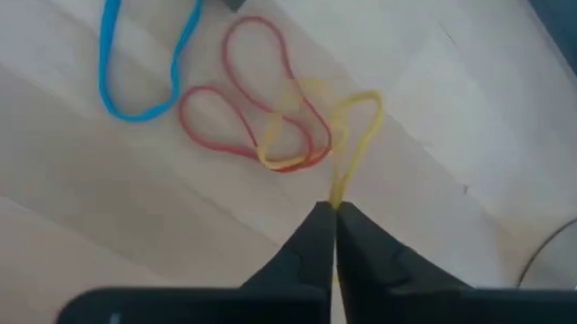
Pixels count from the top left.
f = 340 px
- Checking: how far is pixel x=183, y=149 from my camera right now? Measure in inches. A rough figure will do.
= 6
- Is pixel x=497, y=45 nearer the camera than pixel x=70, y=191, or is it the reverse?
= pixel x=70, y=191
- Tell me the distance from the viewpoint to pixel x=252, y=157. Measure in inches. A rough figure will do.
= 7
